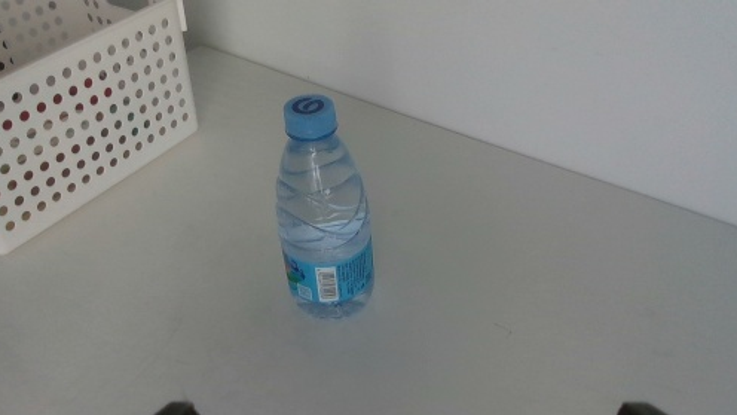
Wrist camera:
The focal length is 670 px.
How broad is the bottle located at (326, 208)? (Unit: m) about 0.061 metres
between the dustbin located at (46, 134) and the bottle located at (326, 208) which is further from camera the dustbin
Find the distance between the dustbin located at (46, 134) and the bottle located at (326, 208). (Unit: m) about 0.269 metres
